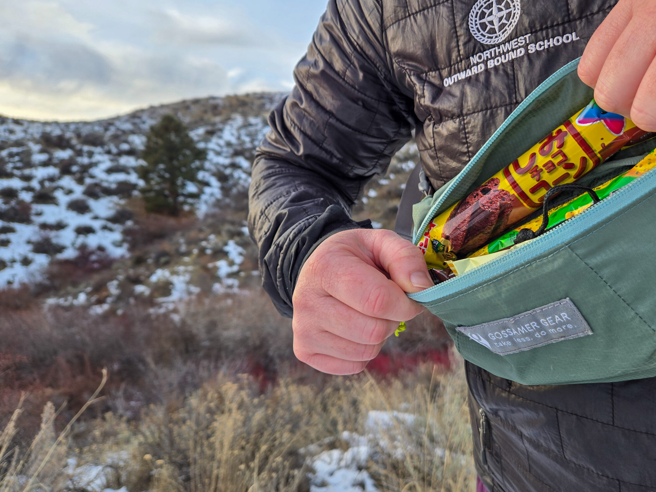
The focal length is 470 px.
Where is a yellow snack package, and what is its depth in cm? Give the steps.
Pixel: (527, 184)
Edges: (425, 254), (625, 118)
Apparent size = sqrt((625 - 425)^2 + (254 - 118)^2) = 242 px
Real size ≈ 15.1 cm
Distance = focal length * real size / apparent size = 470 * 15.1 / 242 = 29.3 cm
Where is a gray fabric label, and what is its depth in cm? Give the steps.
Pixel: (529, 329)
Edges: (458, 330), (584, 320)
Apparent size = sqrt((584 - 458)^2 + (330 - 320)^2) = 126 px
Real size ≈ 7.3 cm
Distance = focal length * real size / apparent size = 470 * 7.3 / 126 = 27.2 cm
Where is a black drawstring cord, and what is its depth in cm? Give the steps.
Pixel: (545, 209)
Edges: (513, 242), (582, 184)
Apparent size = sqrt((582 - 513)^2 + (242 - 184)^2) = 90 px
Real size ≈ 5.2 cm
Distance = focal length * real size / apparent size = 470 * 5.2 / 90 = 27.2 cm
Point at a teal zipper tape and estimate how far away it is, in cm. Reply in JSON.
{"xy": [578, 221], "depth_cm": 23.8}
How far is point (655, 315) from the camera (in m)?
0.237
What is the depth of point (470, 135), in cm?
34.8
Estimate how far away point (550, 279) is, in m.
0.246
